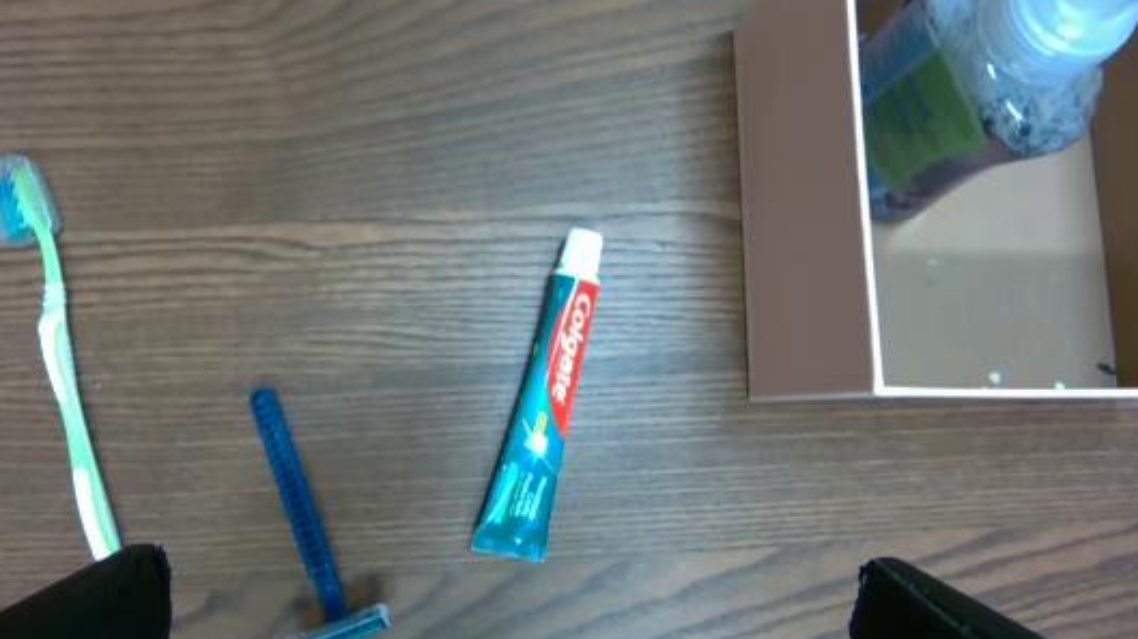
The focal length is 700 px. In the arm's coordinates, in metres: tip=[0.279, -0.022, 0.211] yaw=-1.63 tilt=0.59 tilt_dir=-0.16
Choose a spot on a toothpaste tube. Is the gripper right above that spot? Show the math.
Toothpaste tube: pixel (510, 528)
Where the gripper would land: (479, 474)
Error right in the picture ≈ 0.014 m
Error up in the picture ≈ -0.022 m
Picture right, in the arm's axes = (cos(yaw), sin(yaw)) = (cos(-1.63), sin(-1.63)) = (-0.059, -0.998)
Picture up, in the arm's axes = (-sin(yaw), cos(yaw)) = (0.998, -0.059)
Move = error right · picture right + error up · picture up = 0.014 · (-0.059, -0.998) + (-0.022) · (0.998, -0.059) = (-0.023, -0.013) m
New position = tip + move = (0.279, -0.022) + (-0.023, -0.013) = (0.256, -0.035) m
Length of the move = √((-0.023)² + (-0.013)²) = 0.026 m
Lined up (within 0.02 m)? 0.026 ≥ 0.02, so no
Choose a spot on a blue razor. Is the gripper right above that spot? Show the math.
Blue razor: pixel (349, 629)
Where the gripper would land: (479, 474)
Error right in the picture ≈ -0.051 m
Error up in the picture ≈ -0.062 m
Picture right, in the arm's axes = (cos(yaw), sin(yaw)) = (cos(-1.63), sin(-1.63)) = (-0.059, -0.998)
Picture up, in the arm's axes = (-sin(yaw), cos(yaw)) = (0.998, -0.059)
Move = error right · picture right + error up · picture up = -0.051 · (-0.059, -0.998) + (-0.062) · (0.998, -0.059) = (-0.059, 0.055) m
New position = tip + move = (0.279, -0.022) + (-0.059, 0.055) = (0.220, 0.033) m
Length of the move = √((-0.059)² + 0.055²) = 0.081 m
Lined up (within 0.02 m)? 0.081 ≥ 0.02, so no
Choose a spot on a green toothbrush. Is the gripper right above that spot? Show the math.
Green toothbrush: pixel (20, 209)
Where the gripper would land: (479, 474)
Error right in the picture ≈ -0.202 m
Error up in the picture ≈ 0.111 m
Picture right, in the arm's axes = (cos(yaw), sin(yaw)) = (cos(-1.63), sin(-1.63)) = (-0.059, -0.998)
Picture up, in the arm's axes = (-sin(yaw), cos(yaw)) = (0.998, -0.059)
Move = error right · picture right + error up · picture up = -0.202 · (-0.059, -0.998) + 0.111 · (0.998, -0.059) = (0.123, 0.195) m
New position = tip + move = (0.279, -0.022) + (0.123, 0.195) = (0.402, 0.173) m
Length of the move = √(0.123² + 0.195²) = 0.231 m
Lined up (within 0.02 m)? 0.231 ≥ 0.02, so no
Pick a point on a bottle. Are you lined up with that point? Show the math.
Bottle: pixel (979, 74)
Where the gripper would land: (479, 474)
Error right in the picture ≈ 0.169 m
Error up in the picture ≈ 0.144 m
Picture right, in the arm's axes = (cos(yaw), sin(yaw)) = (cos(-1.63), sin(-1.63)) = (-0.059, -0.998)
Picture up, in the arm's axes = (-sin(yaw), cos(yaw)) = (0.998, -0.059)
Move = error right · picture right + error up · picture up = 0.169 · (-0.059, -0.998) + 0.144 · (0.998, -0.059) = (0.134, -0.177) m
New position = tip + move = (0.279, -0.022) + (0.134, -0.177) = (0.413, -0.199) m
Length of the move = √(0.134² + (-0.177)²) = 0.222 m
Lined up (within 0.02 m)? 0.222 ≥ 0.02, so no
